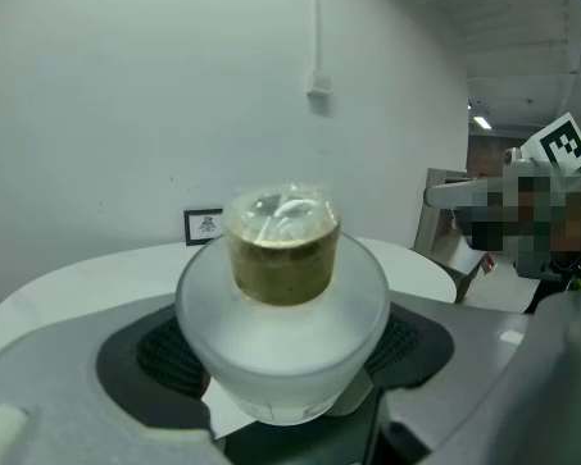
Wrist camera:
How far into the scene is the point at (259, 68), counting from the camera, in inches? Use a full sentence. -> Relative to the camera, the point at (259, 68) sits at a depth of 19.9 inches.
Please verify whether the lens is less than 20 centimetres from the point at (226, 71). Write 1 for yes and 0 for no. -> 0
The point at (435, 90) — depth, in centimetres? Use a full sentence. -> The point at (435, 90) sits 99.7 centimetres from the camera.
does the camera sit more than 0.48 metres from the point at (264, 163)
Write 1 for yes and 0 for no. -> 1
